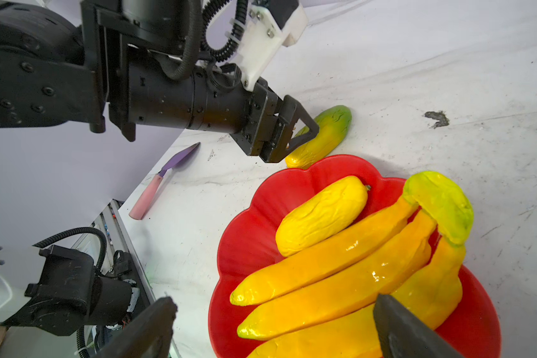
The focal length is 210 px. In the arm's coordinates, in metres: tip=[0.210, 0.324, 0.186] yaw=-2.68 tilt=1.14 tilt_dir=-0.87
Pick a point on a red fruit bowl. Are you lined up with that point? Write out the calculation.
Red fruit bowl: at (469, 330)
Spot straight below the gripper: (337, 325)
Gap right in the image ~ 0.091 m
Gap up in the image ~ -0.006 m
Image right, in the arm's axes = (cos(yaw), sin(yaw)) = (cos(-2.68), sin(-2.68)) = (-0.895, -0.445)
Image up, in the arm's axes = (-sin(yaw), cos(yaw)) = (0.445, -0.895)
Move = gap right * image right + gap up * image up = 0.091 * (-0.895, -0.445) + (-0.006) * (0.445, -0.895) = (-0.084, -0.035) m
Goal = tip + move = (0.210, 0.324) + (-0.084, -0.035) = (0.126, 0.289) m
Distance to move = sqrt((-0.084)**2 + (-0.035)**2) = 0.091 m
Lined up (within 0.02 m)? 0.091 >= 0.02, so no
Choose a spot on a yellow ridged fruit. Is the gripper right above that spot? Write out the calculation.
Yellow ridged fruit: at (325, 215)
Spot straight below the gripper: (337, 325)
Gap right in the image ~ 0.007 m (as if seen from straight overhead; perspective puts the point's pixel left of the landing spot)
Gap up in the image ~ 0.093 m
Image right, in the arm's axes = (cos(yaw), sin(yaw)) = (cos(-2.68), sin(-2.68)) = (-0.895, -0.445)
Image up, in the arm's axes = (-sin(yaw), cos(yaw)) = (0.445, -0.895)
Move = gap right * image right + gap up * image up = 0.007 * (-0.895, -0.445) + 0.093 * (0.445, -0.895) = (0.035, -0.086) m
Goal = tip + move = (0.210, 0.324) + (0.035, -0.086) = (0.245, 0.238) m
Distance to move = sqrt(0.035**2 + (-0.086)**2) = 0.093 m
Lined up (within 0.02 m)? 0.093 >= 0.02, so no
